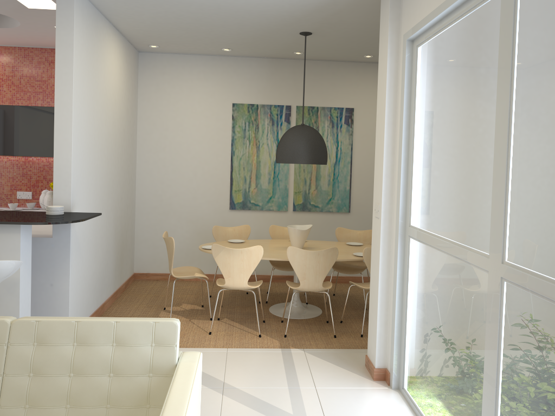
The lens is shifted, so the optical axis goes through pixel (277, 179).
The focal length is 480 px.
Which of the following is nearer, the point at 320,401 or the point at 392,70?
the point at 320,401

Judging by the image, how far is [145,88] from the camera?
21.9ft

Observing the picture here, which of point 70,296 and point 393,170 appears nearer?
point 393,170

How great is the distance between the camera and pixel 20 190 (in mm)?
6623

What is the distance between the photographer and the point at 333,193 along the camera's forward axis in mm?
6885

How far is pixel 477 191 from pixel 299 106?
447cm

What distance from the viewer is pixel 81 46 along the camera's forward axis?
14.3ft

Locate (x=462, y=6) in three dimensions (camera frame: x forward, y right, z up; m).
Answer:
(2.77, 1.07, 1.00)

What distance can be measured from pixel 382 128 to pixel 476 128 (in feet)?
4.16

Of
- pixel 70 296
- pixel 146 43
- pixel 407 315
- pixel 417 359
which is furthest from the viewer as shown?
pixel 146 43

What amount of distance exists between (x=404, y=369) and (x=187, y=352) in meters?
1.93

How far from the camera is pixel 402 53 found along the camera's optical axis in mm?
3649

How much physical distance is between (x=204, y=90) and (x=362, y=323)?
3.81 metres

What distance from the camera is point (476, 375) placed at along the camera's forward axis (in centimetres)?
250

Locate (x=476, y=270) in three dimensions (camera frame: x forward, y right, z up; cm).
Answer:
(253, 105, -48)

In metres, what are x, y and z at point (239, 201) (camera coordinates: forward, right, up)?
(6.80, -0.53, -0.31)

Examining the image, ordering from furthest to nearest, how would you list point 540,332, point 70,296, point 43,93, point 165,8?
point 43,93, point 165,8, point 70,296, point 540,332

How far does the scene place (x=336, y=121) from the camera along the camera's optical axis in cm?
685

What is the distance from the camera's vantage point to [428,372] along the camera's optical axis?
10.3 feet

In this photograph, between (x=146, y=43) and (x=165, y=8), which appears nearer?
(x=165, y=8)

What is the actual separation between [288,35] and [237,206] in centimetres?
249

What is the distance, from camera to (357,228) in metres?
6.95

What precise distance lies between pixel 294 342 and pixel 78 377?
2.68m
